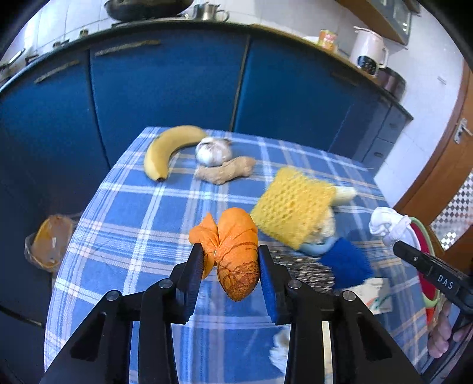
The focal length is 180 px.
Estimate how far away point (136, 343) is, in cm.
10.8
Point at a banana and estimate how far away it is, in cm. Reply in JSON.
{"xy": [181, 136], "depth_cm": 28.4}
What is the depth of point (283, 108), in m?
0.497
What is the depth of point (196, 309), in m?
0.143
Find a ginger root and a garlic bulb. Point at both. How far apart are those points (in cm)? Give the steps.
Ginger root: at (240, 165), depth ~ 25.9 cm
Garlic bulb: at (212, 152), depth ~ 26.0 cm
Difference in the image plane ~ 4.5 cm
Depth difference = 26.0 - 25.9 = 0.1 cm
Distance = sqrt(difference in the image plane**2 + depth difference**2) = sqrt(4.5**2 + 0.1**2) = 4.5 cm
